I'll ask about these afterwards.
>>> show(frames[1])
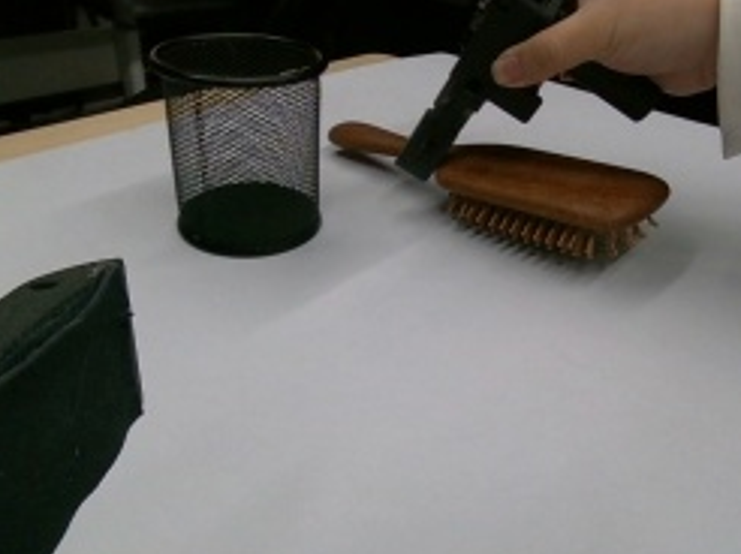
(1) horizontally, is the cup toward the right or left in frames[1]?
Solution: left
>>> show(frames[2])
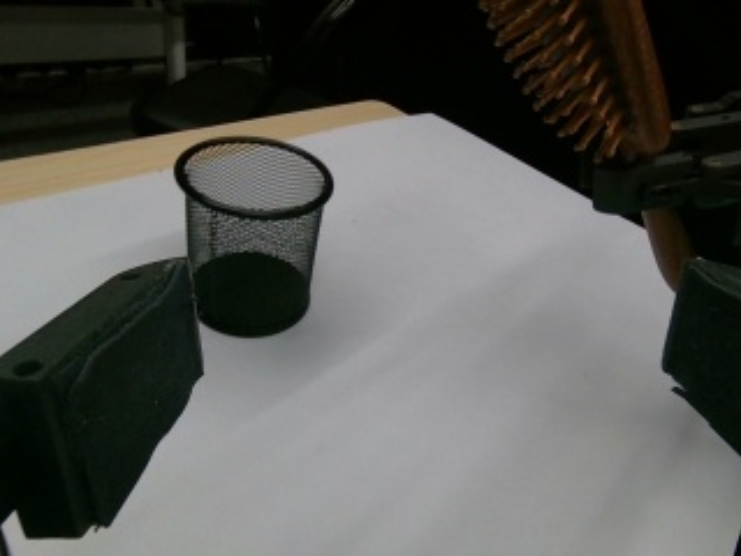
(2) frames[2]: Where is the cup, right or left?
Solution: left
